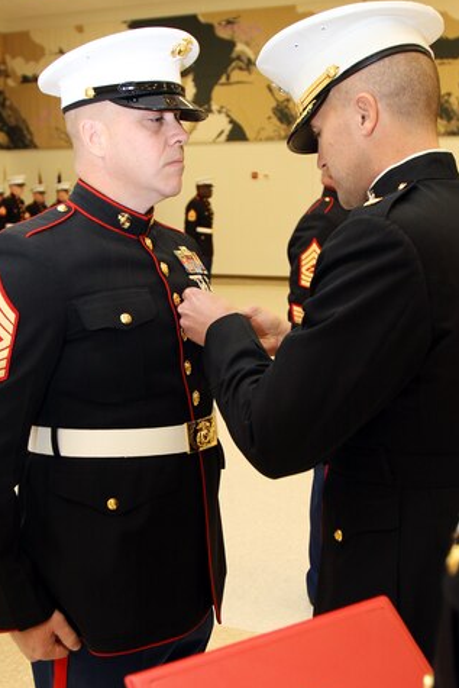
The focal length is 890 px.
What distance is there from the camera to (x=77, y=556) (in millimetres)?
1695

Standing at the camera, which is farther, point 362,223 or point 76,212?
point 76,212

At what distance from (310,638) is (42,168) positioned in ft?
59.9

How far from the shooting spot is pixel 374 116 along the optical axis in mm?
1693

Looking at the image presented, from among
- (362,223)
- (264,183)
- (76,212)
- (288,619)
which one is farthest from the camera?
(264,183)

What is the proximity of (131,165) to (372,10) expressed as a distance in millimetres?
554

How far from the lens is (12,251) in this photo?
1661mm

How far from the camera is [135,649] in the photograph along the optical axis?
170 cm

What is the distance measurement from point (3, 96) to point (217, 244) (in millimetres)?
5385

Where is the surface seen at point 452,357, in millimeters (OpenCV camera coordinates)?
(387, 23, 1550)

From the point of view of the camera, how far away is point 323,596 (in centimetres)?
175

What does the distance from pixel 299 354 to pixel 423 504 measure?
409mm

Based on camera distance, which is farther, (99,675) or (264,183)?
(264,183)

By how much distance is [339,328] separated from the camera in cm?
145

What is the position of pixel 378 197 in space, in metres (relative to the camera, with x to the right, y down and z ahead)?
(0.28, -0.27, 1.66)

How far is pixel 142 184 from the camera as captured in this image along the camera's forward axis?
182cm

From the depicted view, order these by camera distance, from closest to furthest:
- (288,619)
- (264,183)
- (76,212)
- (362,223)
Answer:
(362,223)
(76,212)
(288,619)
(264,183)

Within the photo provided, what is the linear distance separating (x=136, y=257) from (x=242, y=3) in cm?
1538

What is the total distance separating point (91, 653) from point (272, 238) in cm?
1532

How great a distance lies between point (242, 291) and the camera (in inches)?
596

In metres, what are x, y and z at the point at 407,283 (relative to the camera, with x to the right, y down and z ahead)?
(0.29, -0.10, 1.47)

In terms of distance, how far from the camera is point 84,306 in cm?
167

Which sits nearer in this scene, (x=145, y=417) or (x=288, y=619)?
(x=145, y=417)
